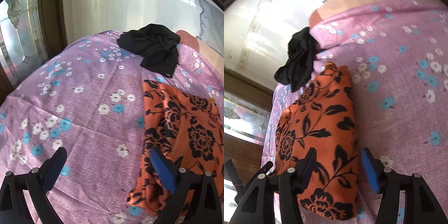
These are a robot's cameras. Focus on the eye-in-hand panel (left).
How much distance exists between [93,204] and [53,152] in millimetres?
104

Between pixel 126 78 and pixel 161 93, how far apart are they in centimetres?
11.9

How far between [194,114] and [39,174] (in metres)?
0.254

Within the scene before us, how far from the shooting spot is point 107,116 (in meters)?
0.201

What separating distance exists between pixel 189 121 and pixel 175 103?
0.041m

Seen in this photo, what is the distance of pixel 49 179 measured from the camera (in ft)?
0.211

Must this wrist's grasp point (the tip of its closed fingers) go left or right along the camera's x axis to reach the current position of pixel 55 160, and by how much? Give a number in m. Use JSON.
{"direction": "left", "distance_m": 0.047}

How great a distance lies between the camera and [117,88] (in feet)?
0.836

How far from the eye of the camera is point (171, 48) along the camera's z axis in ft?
1.231

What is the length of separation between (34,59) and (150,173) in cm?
88.0

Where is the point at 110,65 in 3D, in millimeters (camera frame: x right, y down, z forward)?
(-5, -150, 321)

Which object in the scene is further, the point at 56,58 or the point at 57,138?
the point at 56,58

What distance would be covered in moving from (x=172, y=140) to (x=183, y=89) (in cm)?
25.4

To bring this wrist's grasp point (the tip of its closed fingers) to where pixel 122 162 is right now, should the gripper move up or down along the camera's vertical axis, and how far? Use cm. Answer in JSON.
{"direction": "down", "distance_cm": 3.4}

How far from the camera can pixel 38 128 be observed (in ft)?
0.554

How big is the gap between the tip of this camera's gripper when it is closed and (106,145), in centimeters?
3.9

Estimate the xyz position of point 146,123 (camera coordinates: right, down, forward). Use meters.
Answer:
(0.054, 0.018, 0.161)

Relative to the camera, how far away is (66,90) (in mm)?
242

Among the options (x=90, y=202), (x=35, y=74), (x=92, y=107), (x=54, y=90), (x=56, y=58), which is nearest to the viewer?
(x=90, y=202)

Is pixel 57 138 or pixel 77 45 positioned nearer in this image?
pixel 57 138

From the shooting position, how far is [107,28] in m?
0.655

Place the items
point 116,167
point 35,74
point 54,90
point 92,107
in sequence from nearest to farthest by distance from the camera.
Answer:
point 116,167
point 92,107
point 54,90
point 35,74

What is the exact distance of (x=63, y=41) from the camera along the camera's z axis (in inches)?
27.72

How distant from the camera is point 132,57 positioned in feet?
1.188

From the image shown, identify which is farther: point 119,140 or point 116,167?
point 119,140

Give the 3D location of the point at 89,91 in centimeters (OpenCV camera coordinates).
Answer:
(-5.2, -5.0, 24.4)

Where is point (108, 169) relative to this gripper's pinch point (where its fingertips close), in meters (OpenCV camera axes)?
(0.002, 0.042, 0.012)
